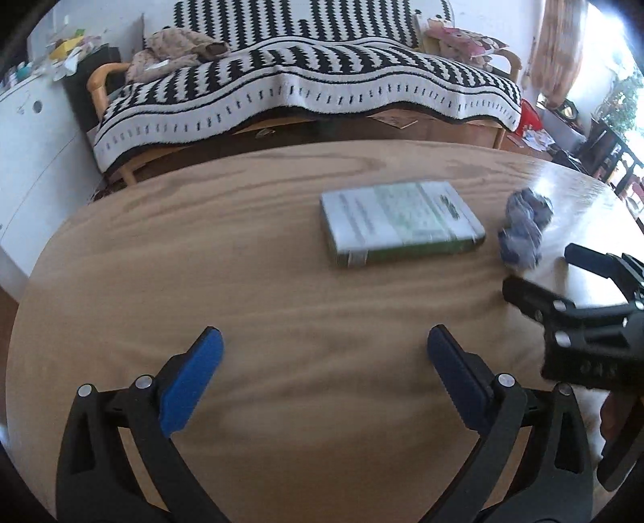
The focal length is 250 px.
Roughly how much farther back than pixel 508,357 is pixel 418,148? Just about 119 millimeters.
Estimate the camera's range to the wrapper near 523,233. It's roughly 125 millimeters from the lens.
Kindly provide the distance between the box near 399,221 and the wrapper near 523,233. About 91 millimeters, straight-line.
